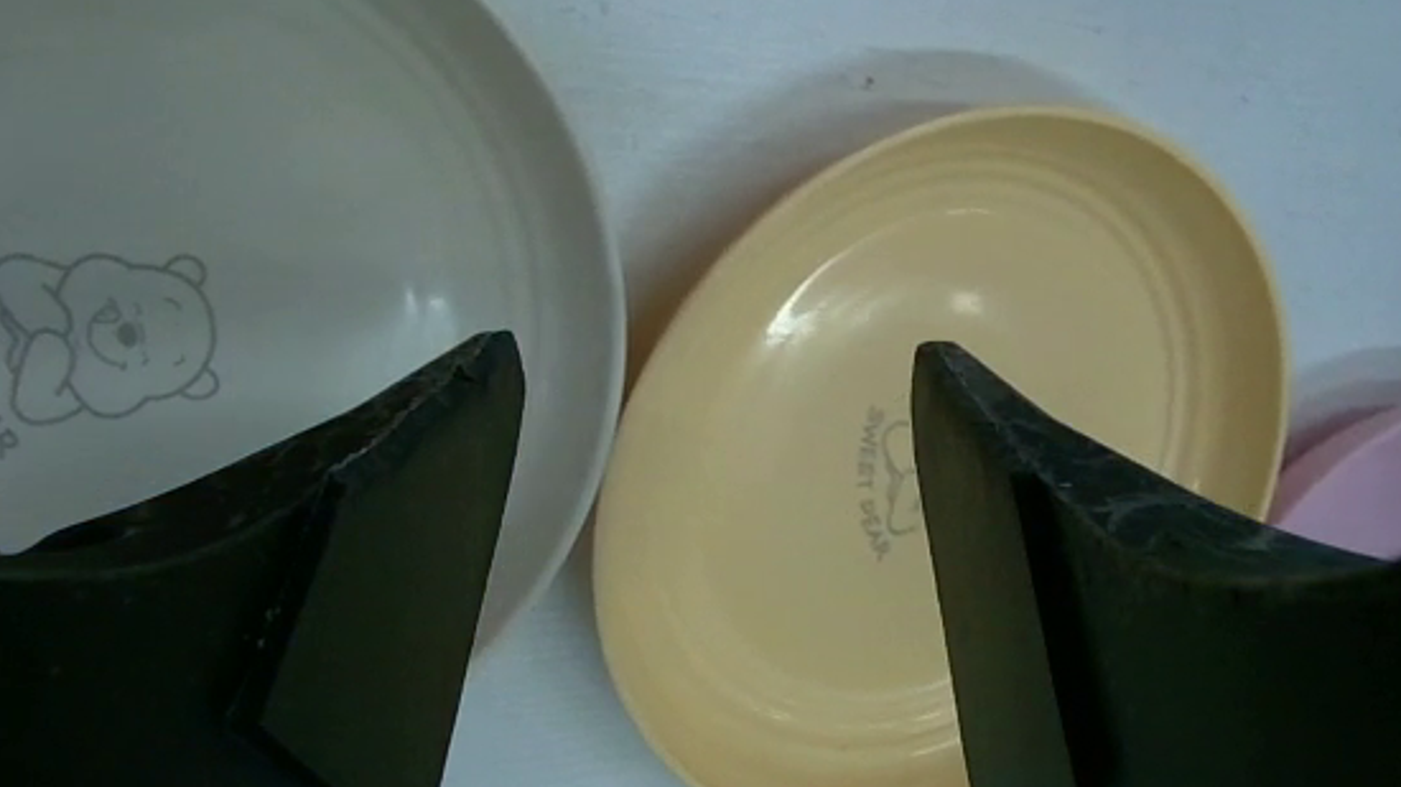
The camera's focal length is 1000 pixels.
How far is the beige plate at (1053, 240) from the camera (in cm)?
24.2
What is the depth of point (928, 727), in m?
0.288
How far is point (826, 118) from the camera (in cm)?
23.9
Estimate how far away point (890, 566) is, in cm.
27.3
